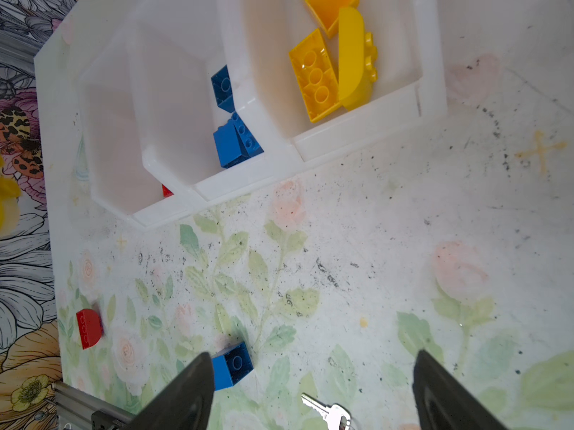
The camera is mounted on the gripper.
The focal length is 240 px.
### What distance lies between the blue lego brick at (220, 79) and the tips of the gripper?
roughly 27.1 cm

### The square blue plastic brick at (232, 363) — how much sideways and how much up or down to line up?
9.0 cm left, then 15.5 cm down

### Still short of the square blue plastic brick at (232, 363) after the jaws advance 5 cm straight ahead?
yes

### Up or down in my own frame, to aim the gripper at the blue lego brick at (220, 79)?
up

